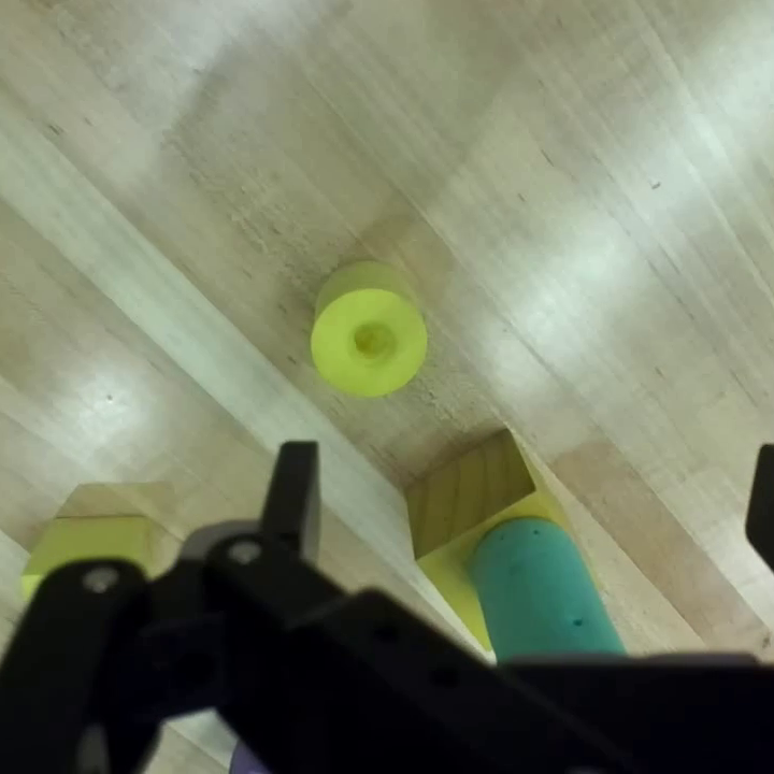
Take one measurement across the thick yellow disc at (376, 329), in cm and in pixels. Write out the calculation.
Physical size ≈ 3.7 cm
Edges: (311, 329), (427, 329)
Size in the image = 427 - 311 = 116 px
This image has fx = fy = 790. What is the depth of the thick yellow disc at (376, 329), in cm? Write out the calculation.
Distance = focal length * physical size / size in the image = 790 * 3.7 / 116 = 25.2 cm
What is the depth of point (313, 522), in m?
0.136
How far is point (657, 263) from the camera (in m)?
0.290
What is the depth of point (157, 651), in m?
0.108
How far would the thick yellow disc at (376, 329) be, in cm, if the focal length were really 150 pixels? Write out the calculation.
Distance = focal length * physical size / size in the image = 150 * 3.7 / 116 = 4.8 cm
